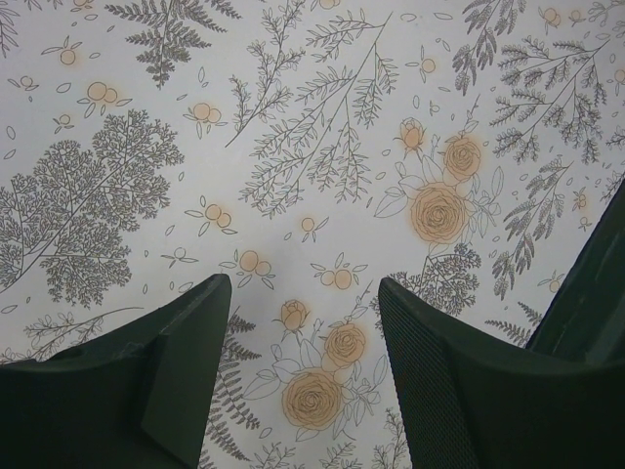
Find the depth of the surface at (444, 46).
Around 25.2 cm

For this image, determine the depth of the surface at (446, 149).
Around 25.5 cm

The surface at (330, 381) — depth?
Around 24.7 cm

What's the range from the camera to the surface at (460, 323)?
Around 9.6 cm

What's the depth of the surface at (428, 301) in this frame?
Around 25.6 cm

